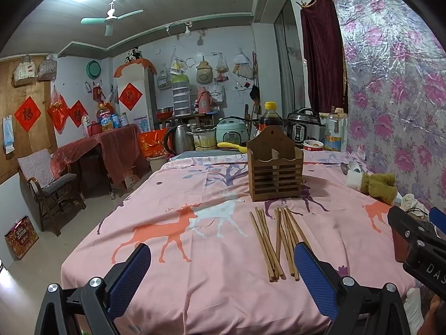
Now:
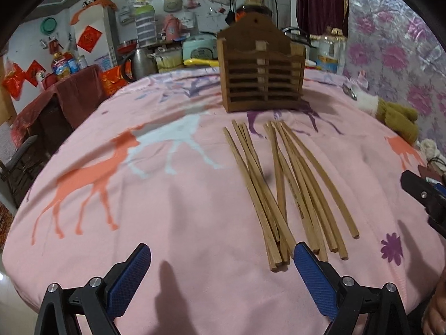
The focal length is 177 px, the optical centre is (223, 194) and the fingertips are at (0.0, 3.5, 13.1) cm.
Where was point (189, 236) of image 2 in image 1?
[231, 266]
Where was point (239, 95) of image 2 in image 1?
[260, 189]
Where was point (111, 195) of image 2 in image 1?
[184, 244]
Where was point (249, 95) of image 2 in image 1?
[267, 189]
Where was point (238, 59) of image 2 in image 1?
[260, 166]
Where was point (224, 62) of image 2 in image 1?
[251, 168]
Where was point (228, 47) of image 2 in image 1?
[254, 158]
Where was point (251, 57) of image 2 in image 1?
[268, 164]
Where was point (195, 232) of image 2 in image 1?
[234, 265]
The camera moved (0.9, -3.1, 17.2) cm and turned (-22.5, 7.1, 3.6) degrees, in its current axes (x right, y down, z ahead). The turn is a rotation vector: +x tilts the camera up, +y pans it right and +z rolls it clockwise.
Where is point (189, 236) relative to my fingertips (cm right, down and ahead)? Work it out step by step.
In image 1: (231, 266)
Lens distortion: too large to triangulate
Depth by eye ≈ 14.3 cm
Right of the camera = (x − centre x) × depth / focal length = (189 − 223) × 14.3 / 177 = -2.7 cm
Down from the camera = (y − centre y) × depth / focal length = (236 − 194) × 14.3 / 177 = 3.4 cm
From the fingertips = (right, down, depth) − fingertips = (-2.7, 3.4, 14.3) − (0.0, 3.5, 13.1) = (-2.7, -0.1, 1.2) cm
Would the fingertips close on that exact spot? maybe
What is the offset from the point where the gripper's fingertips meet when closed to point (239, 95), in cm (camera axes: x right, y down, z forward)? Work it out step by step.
In image 1: (260, 189)
Lens distortion: too large to triangulate
Depth by eye ≈ 26.4 cm
Right of the camera ≈ 2.8 cm
Down from the camera ≈ -16.7 cm
From the fingertips = (right, down, depth) − fingertips = (2.8, -16.7, 26.4) − (0.0, 3.5, 13.1) = (2.8, -20.2, 13.3) cm
Would the fingertips close on that exact spot? no
